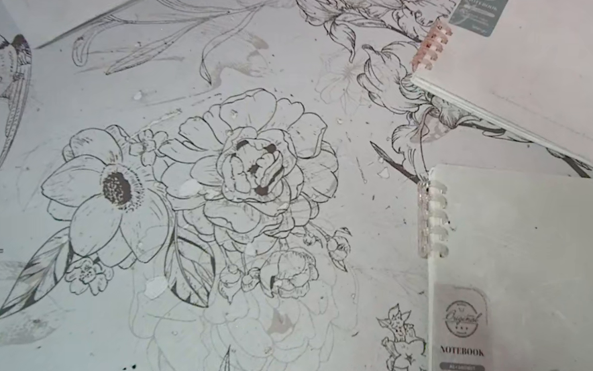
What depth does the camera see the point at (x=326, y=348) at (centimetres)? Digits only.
24.6

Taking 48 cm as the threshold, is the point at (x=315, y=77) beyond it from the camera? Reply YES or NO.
NO

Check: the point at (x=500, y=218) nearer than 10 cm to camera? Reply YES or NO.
NO

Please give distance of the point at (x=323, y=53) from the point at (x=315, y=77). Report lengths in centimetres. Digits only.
2.2

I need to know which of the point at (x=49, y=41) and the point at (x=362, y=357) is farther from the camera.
point at (x=49, y=41)

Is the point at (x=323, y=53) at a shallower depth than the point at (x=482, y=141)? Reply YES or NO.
NO

